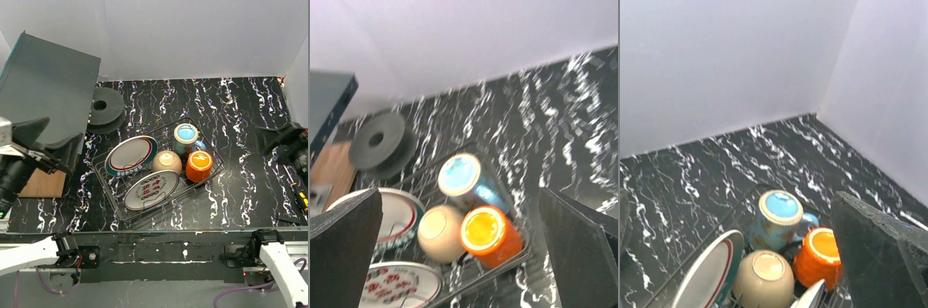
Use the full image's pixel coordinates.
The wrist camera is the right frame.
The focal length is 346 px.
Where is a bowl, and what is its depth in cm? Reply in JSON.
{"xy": [764, 281], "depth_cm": 57.6}
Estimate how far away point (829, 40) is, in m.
1.033
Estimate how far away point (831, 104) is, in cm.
114.2
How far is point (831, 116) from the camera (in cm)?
115.2
